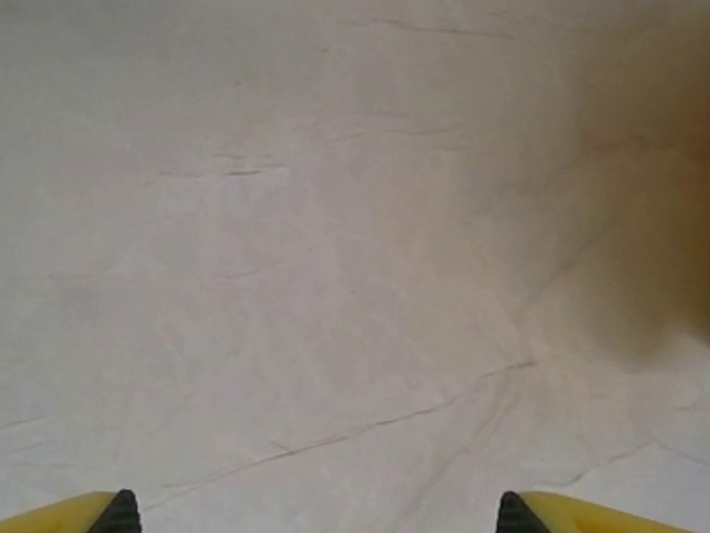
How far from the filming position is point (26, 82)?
6.16 inches

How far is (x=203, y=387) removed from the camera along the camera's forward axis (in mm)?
186

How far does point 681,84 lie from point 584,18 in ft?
0.201

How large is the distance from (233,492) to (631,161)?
0.625 ft

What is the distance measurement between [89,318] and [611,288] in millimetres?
193

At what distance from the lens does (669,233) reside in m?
0.292

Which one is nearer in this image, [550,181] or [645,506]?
[550,181]

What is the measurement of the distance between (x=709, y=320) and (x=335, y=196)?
0.195 metres

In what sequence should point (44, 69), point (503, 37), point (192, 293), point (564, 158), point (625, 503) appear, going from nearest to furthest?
point (44, 69) → point (192, 293) → point (503, 37) → point (564, 158) → point (625, 503)

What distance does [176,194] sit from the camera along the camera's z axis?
178 mm

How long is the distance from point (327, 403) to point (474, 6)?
0.133 m

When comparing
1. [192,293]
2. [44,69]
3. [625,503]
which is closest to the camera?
[44,69]

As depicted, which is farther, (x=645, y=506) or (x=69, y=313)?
(x=645, y=506)

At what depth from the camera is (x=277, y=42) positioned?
19.0 cm

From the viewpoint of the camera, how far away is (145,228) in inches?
6.86

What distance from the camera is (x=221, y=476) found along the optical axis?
0.626 feet

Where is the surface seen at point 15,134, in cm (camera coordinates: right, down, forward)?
(-7.7, -3.0, 15.6)

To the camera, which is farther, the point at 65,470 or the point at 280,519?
the point at 280,519

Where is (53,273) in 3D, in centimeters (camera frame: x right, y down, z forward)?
(-7.1, 0.2, 16.3)

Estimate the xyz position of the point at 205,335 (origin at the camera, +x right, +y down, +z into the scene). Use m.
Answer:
(-0.040, 0.018, 0.186)

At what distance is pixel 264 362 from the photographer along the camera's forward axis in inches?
7.71

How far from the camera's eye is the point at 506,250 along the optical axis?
243mm

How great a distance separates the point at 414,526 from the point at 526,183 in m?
0.120
